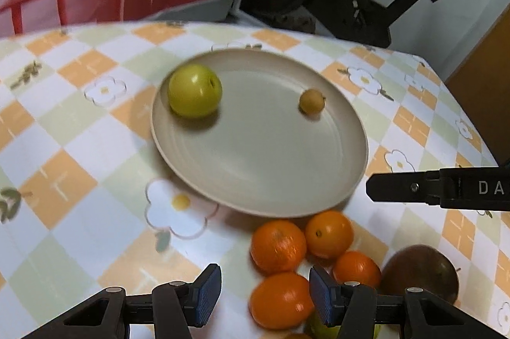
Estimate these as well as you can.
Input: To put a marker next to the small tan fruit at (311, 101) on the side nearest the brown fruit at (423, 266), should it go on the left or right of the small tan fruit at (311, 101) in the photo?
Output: right
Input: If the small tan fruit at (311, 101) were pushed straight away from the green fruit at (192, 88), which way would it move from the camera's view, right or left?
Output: right
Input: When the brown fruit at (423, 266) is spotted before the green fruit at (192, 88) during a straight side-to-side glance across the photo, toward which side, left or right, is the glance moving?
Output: left
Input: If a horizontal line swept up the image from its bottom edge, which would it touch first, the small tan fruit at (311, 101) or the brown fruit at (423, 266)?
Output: the brown fruit
